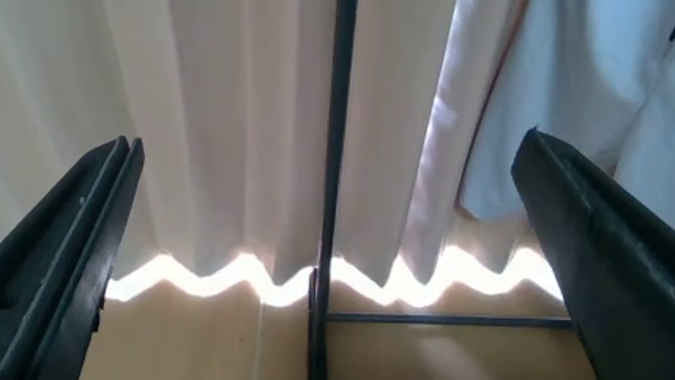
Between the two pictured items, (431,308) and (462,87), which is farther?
(431,308)

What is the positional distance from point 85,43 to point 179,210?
37.7 cm

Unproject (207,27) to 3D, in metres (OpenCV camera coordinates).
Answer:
(-0.189, -0.235, 0.723)

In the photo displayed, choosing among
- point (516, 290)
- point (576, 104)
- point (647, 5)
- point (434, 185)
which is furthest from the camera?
point (516, 290)

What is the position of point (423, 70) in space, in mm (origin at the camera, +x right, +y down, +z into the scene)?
(126, -180, 784)

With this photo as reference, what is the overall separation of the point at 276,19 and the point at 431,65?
0.778 ft

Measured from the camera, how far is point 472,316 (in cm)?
112.0

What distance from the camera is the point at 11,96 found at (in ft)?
2.659

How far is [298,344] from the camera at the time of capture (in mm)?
1053

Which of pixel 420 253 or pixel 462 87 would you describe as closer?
pixel 462 87

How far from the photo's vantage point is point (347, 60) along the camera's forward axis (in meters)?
0.574

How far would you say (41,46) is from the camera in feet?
2.426

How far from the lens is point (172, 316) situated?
1.086 meters

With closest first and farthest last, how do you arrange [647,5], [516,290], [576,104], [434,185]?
[647,5]
[576,104]
[434,185]
[516,290]

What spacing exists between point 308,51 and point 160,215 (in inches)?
20.27

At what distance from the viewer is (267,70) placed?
0.788m

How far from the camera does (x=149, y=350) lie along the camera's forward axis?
1.026 meters

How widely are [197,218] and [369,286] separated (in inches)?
16.01

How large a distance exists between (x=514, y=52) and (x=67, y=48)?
2.238 feet

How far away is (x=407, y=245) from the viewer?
1.081 metres

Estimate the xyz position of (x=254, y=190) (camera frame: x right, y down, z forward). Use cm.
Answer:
(-16.5, 0.0, 100.3)

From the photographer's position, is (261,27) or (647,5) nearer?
(647,5)

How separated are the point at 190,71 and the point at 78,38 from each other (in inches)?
7.07
